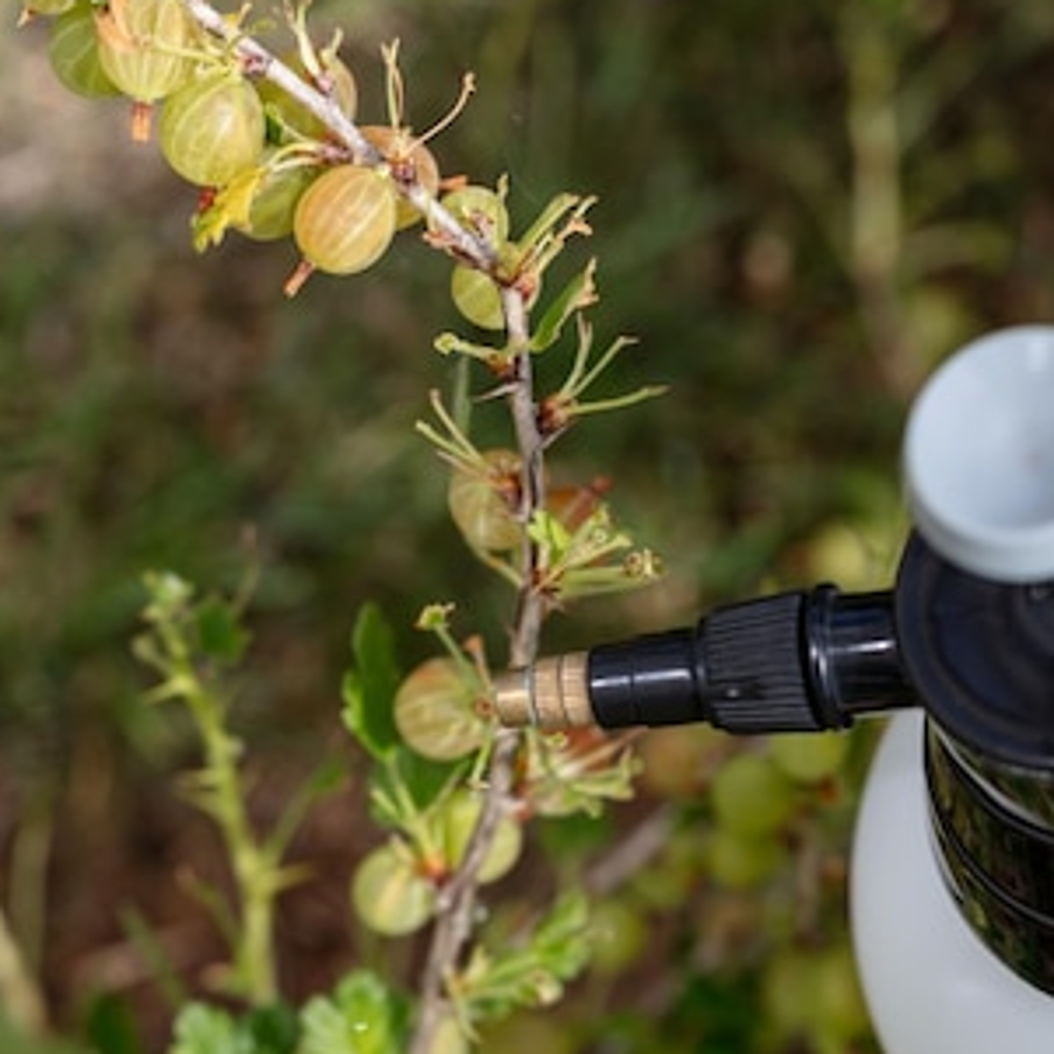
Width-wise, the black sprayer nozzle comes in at 2.1 cm.
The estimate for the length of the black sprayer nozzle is 6.5 cm.
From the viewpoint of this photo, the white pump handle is 51.3 cm away.
